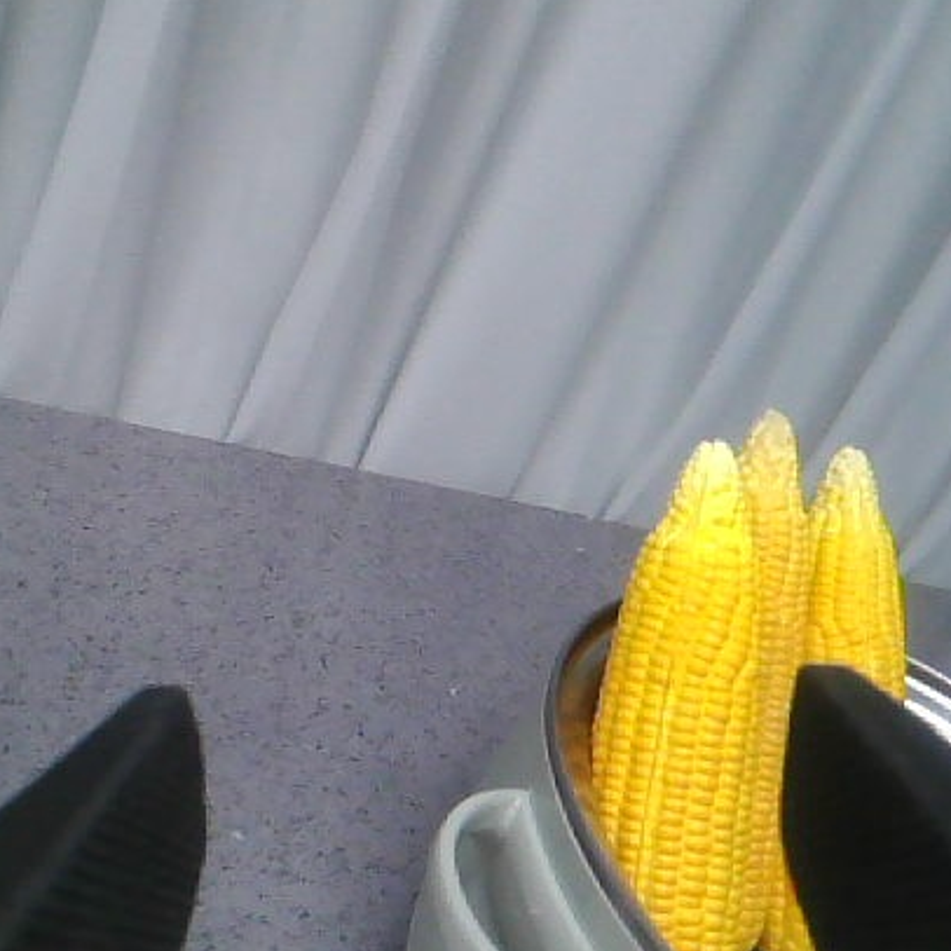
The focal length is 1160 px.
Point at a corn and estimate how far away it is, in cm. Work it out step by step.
Pixel: (675, 750)
Edge pixels: (596, 723), (760, 723)
Apparent span = 760 − 596 = 164 px
True span ≈ 4.7 cm
Depth = focal length × true span / apparent span = 1160 × 4.7 / 164 = 33.2 cm
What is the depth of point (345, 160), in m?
0.613
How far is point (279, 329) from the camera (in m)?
0.648
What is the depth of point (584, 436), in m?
0.764
